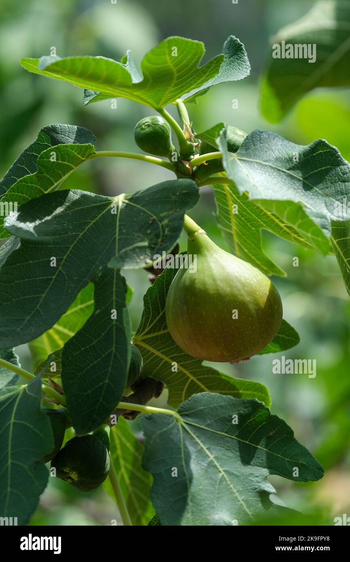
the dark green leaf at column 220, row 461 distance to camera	413 mm
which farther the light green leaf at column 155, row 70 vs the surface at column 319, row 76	the light green leaf at column 155, row 70
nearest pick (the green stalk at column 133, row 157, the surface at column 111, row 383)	the surface at column 111, row 383
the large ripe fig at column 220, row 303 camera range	398 mm
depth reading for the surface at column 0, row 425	392 mm
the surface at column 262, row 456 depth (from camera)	420 mm
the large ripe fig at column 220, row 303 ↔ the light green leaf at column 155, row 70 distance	105 mm
